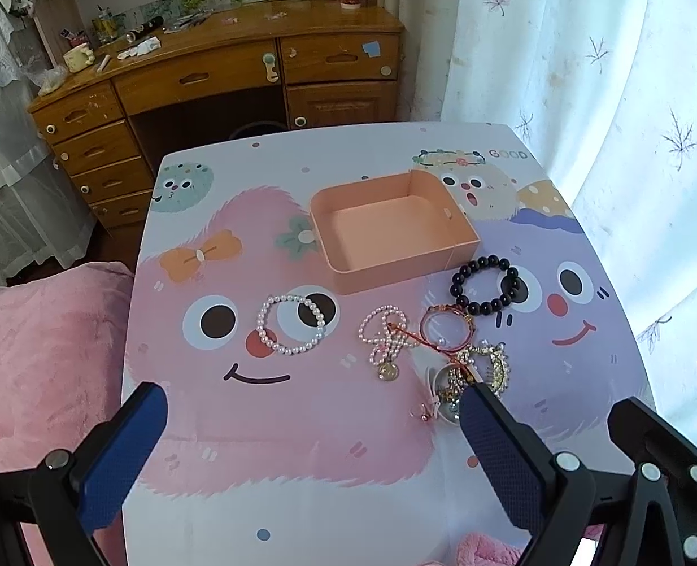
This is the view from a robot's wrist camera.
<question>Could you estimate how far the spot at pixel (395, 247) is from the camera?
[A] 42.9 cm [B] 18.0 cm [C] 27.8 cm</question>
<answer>A</answer>
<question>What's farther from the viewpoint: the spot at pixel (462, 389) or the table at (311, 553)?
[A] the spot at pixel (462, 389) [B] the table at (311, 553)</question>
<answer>A</answer>
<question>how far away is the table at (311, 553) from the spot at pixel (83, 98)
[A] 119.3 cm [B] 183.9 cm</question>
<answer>A</answer>
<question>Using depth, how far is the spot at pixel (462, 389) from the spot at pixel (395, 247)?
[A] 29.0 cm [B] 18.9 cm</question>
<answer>B</answer>
